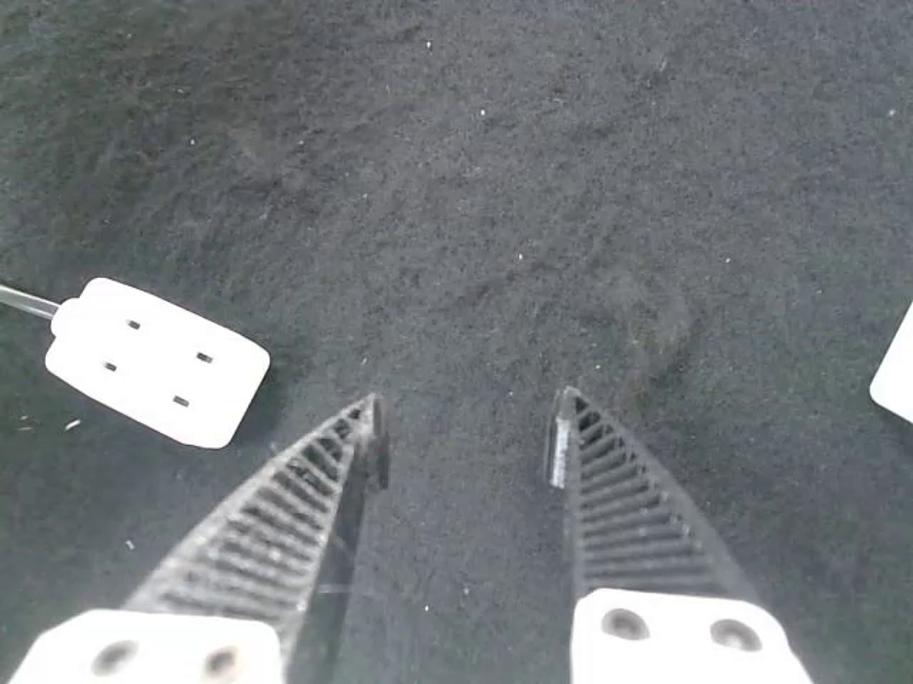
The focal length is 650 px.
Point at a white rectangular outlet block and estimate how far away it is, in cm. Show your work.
Pixel: (159, 362)
Endpoints: (57, 312), (248, 407)
Size in the image = sqrt((248 - 57)**2 + (407 - 312)**2) = 213 px
Physical size ~ 5.5 cm
Depth = focal length * physical size / size in the image = 650 * 5.5 / 213 = 16.8 cm
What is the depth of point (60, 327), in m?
0.167
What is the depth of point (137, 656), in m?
0.071
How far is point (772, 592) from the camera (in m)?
0.165
